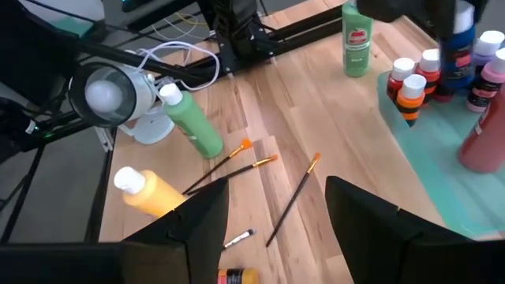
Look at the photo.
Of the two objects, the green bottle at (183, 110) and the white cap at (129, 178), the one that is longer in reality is the green bottle.
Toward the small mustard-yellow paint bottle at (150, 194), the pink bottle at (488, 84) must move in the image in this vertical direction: down.
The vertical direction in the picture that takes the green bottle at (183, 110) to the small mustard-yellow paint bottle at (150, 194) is down.
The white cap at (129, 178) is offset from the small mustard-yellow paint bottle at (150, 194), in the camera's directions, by 1.9 centimetres left, 2.2 centimetres up and 1.5 centimetres back.
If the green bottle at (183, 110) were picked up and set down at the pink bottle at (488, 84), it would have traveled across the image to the right.
